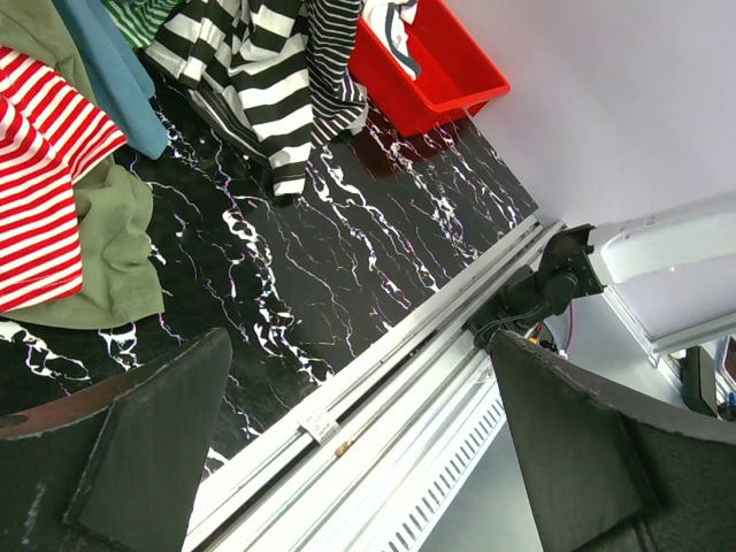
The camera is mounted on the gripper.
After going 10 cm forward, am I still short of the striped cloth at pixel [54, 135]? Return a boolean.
True

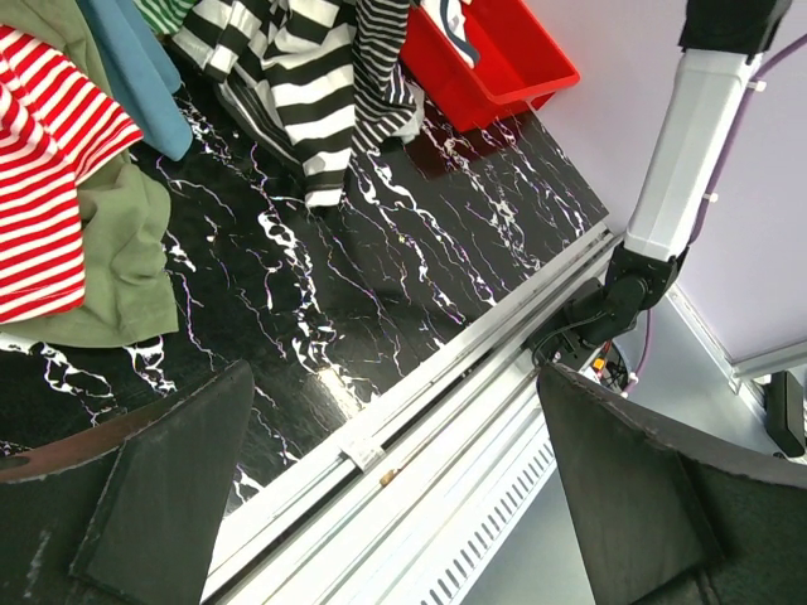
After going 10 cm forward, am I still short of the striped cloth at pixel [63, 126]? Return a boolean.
True

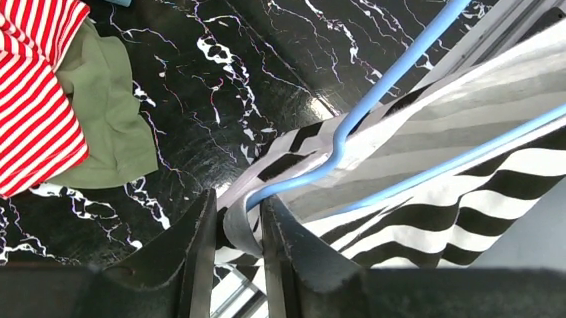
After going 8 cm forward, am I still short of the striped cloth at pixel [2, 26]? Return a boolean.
True

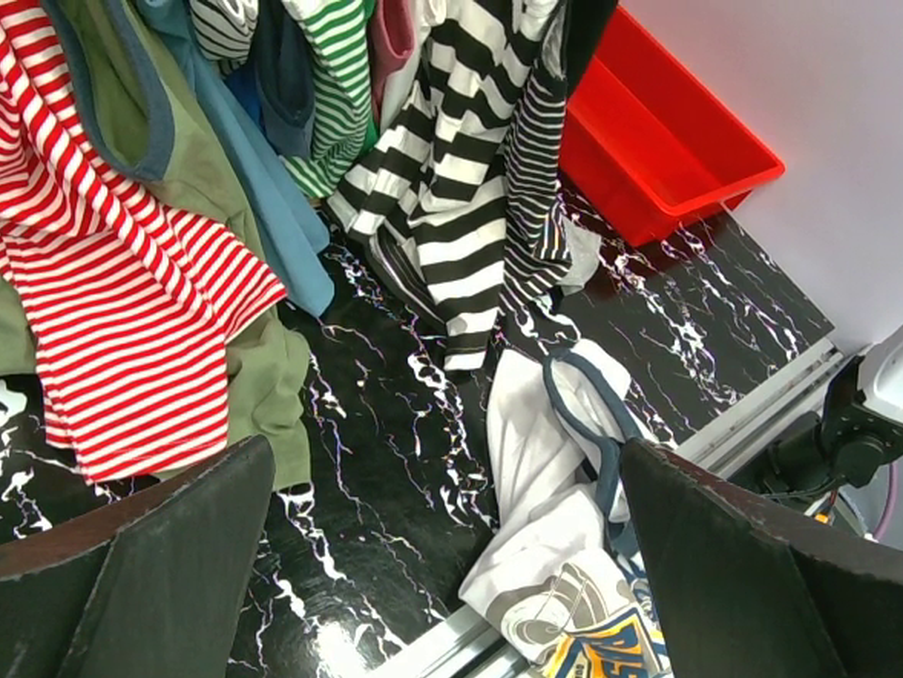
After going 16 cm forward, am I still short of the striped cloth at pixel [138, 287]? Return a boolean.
True

